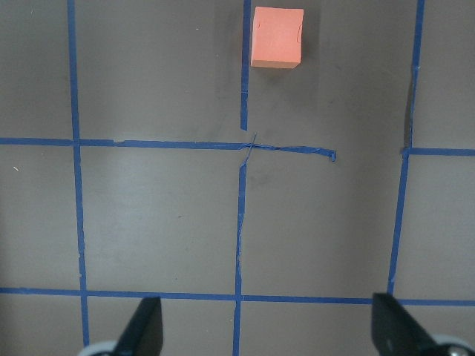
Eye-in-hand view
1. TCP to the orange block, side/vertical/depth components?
Right 3.1cm; up 21.5cm; forward 28.0cm.
